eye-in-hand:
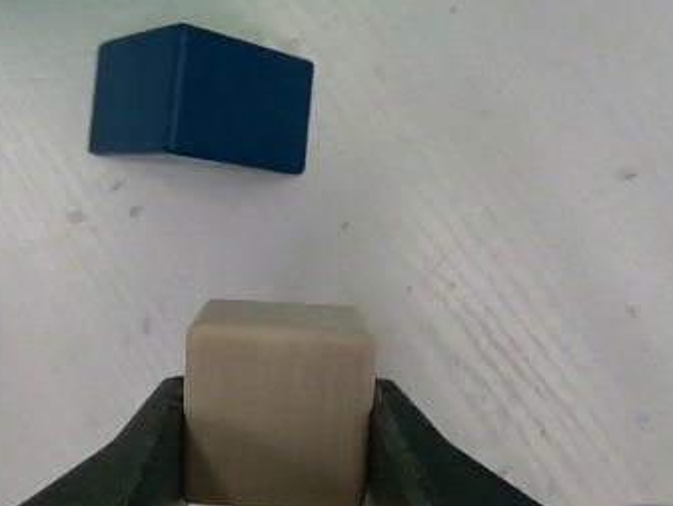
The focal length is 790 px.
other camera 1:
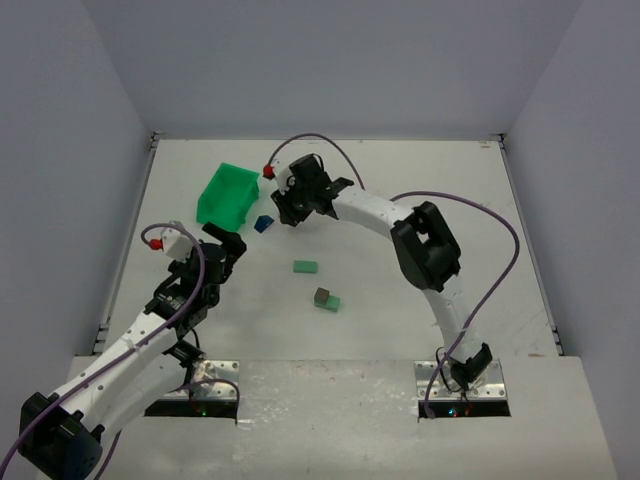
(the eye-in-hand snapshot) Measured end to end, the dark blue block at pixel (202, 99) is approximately fifty-seven millimetres.
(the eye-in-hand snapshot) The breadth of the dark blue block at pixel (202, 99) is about thirty millimetres.
